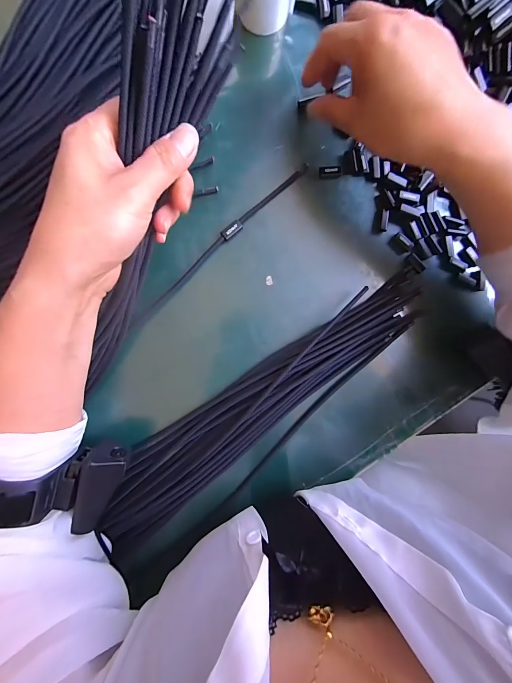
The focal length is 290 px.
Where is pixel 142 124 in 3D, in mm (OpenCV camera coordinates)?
(-64, -123, 166)

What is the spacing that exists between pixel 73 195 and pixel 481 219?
260 millimetres

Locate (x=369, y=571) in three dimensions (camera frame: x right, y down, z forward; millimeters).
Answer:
(68, 137, 175)

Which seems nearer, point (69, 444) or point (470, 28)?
point (69, 444)

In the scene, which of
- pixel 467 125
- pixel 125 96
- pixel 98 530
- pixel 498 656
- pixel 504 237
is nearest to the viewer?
pixel 498 656

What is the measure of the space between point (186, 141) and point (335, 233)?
0.157 meters

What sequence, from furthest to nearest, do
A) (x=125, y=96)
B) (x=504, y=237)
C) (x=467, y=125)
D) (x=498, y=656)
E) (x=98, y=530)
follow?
(x=98, y=530) → (x=504, y=237) → (x=467, y=125) → (x=125, y=96) → (x=498, y=656)

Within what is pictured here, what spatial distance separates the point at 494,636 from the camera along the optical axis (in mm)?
126

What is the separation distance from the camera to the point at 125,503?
0.251 m

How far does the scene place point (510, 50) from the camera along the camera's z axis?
0.242 meters

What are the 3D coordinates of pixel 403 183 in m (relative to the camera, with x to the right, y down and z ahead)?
(0.134, -0.143, 0.266)

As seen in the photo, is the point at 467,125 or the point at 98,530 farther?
the point at 98,530

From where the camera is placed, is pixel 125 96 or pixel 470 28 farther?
pixel 470 28

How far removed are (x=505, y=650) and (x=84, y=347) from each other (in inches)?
10.57

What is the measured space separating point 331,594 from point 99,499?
173 mm

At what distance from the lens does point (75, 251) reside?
0.152 meters

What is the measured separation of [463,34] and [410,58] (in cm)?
14.6

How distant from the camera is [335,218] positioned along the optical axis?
0.276 meters

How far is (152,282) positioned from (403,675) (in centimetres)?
29.2

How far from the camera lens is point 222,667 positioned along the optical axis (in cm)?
14.2

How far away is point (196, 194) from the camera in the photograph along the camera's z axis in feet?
0.840

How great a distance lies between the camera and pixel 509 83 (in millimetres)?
249

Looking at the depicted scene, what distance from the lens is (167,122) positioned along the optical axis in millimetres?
172
